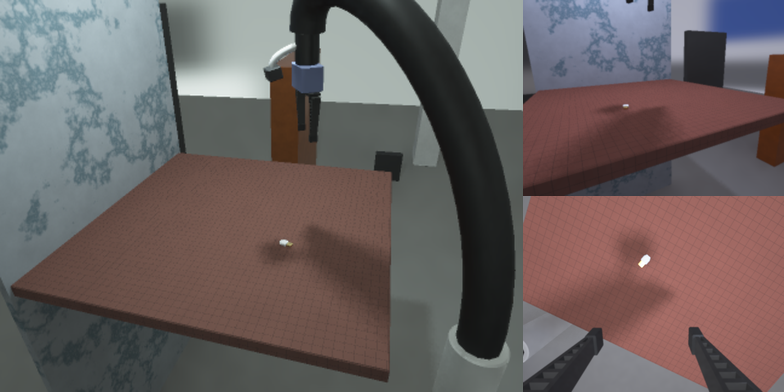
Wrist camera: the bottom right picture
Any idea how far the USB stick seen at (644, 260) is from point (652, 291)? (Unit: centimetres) about 7.7 cm
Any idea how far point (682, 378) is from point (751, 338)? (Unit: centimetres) about 124.2 cm
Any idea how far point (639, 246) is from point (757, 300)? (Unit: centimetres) about 31.4 cm
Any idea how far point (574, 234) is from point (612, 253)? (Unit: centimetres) about 9.7 cm
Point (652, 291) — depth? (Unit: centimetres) about 38.8 cm
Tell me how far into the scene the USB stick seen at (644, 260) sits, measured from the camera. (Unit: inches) about 14.2 in
